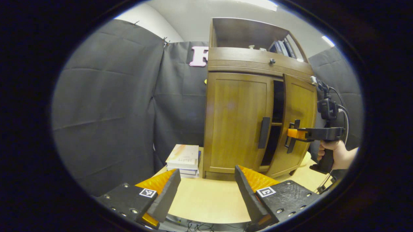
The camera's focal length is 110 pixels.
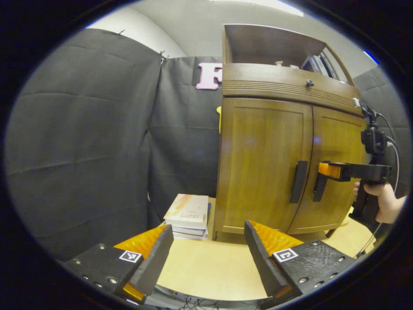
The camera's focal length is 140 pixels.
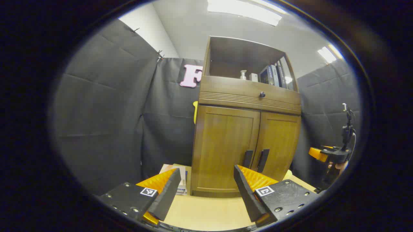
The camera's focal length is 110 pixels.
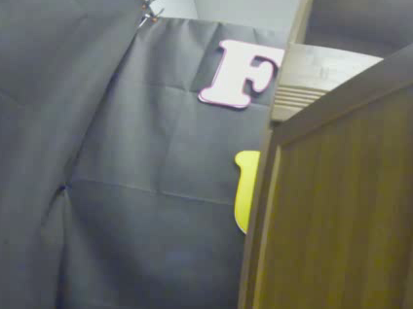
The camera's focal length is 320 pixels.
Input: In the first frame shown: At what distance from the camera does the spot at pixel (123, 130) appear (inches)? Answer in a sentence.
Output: As far as I can tell, the spot at pixel (123, 130) is 23 in from the camera.
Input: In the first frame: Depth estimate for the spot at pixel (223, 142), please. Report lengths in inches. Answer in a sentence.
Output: The spot at pixel (223, 142) has a depth from the camera of 18 in.
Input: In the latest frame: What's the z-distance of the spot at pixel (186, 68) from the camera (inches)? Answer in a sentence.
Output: From the lens, the spot at pixel (186, 68) is about 44 in away.
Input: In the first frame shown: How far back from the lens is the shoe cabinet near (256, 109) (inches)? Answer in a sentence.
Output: The estimated depth of the shoe cabinet near (256, 109) from the camera is 16 in.
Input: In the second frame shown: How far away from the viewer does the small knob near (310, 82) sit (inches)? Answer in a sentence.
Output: Relative to the camera, the small knob near (310, 82) sits at a depth of 11 in.
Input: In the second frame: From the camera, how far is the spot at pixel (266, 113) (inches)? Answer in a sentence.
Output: The range from the camera to the spot at pixel (266, 113) is 15 in.
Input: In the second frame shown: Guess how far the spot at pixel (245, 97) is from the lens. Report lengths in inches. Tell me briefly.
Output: The spot at pixel (245, 97) sits 15 in from the camera.
